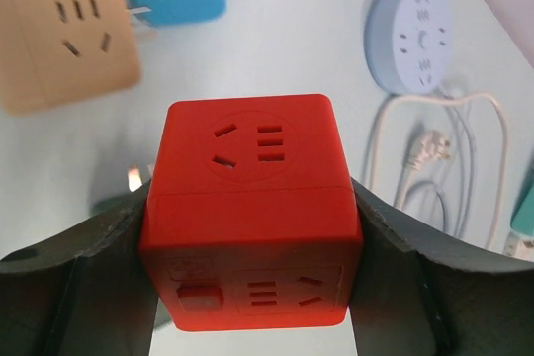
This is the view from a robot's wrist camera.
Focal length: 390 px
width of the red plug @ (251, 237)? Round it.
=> To fit around the red plug @ (251, 237), the fingers should spread 6cm.
